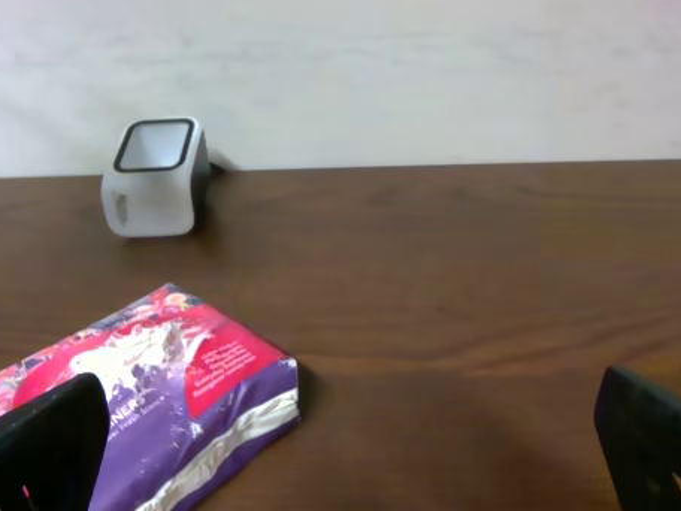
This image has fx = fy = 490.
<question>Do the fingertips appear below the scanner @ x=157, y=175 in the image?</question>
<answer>yes</answer>
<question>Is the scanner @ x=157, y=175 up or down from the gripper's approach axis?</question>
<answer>down</answer>
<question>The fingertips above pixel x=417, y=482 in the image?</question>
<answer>yes</answer>
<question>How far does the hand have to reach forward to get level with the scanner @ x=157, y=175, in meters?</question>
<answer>0.371 m</answer>
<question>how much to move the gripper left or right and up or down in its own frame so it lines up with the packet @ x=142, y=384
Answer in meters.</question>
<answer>left 0.098 m, then down 0.089 m</answer>
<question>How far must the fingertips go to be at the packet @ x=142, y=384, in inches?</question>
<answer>6.8 in</answer>
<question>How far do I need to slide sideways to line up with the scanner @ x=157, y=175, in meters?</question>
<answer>left 0.181 m</answer>
